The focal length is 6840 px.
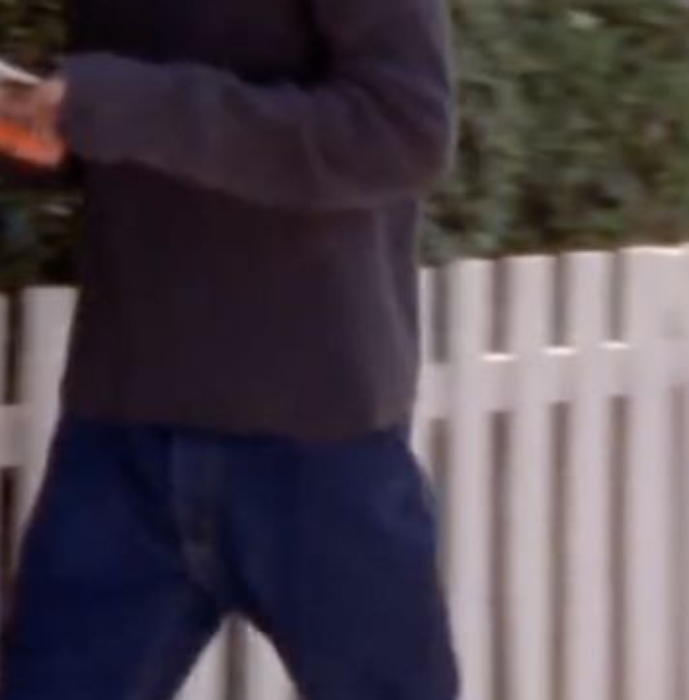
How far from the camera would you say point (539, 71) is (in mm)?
13345

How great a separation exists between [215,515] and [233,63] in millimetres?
541

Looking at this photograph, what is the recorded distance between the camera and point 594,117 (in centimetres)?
1354

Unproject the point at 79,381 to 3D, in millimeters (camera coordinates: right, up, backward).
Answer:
(-320, -38, -8240)

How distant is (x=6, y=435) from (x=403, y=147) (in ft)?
5.83

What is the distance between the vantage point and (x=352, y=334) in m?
8.00

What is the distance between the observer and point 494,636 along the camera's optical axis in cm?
1063

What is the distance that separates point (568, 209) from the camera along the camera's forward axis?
530 inches

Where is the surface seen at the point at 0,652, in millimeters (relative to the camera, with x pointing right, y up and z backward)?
(-422, -372, -8408)

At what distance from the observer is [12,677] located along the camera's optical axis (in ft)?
27.0

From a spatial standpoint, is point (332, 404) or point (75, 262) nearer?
point (332, 404)

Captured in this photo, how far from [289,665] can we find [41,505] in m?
0.42

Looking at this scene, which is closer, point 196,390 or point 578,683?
point 196,390

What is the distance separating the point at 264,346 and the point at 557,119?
5463 mm

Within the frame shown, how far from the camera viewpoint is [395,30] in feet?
25.1

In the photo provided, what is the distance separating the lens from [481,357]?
10.4 m

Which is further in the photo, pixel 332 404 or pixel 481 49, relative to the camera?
pixel 481 49

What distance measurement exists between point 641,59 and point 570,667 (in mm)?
3266

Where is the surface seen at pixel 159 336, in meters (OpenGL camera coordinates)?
(-0.22, 0.02, -8.03)

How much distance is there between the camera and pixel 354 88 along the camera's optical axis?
765cm

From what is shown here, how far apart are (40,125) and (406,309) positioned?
0.84 metres
